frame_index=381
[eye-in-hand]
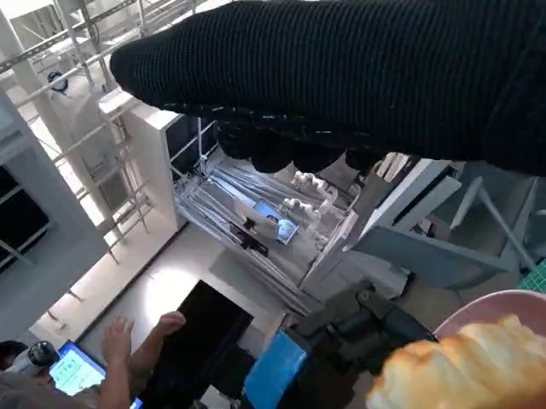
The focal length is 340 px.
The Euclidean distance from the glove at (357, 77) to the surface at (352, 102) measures 0.2 inches.
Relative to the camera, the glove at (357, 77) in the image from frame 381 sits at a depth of 2.6 inches.
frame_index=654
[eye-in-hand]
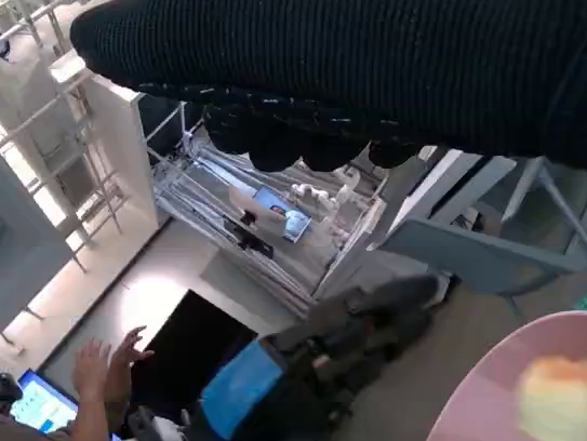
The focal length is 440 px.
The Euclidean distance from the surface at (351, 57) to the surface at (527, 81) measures 1.3 inches.
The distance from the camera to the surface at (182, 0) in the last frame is 3.8 inches.
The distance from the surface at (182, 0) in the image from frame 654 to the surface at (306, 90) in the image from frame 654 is 1.4 inches.
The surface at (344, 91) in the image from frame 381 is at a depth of 2.7 inches.
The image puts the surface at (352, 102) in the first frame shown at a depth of 2.7 inches.
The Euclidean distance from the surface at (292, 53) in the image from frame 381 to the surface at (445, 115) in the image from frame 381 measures 1.3 inches.
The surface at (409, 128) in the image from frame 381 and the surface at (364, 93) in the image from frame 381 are 0.4 inches apart.
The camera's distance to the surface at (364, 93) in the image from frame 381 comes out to 2.7 inches.
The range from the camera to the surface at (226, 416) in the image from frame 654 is 8.6 inches.
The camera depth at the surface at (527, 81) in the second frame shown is 3.1 inches.
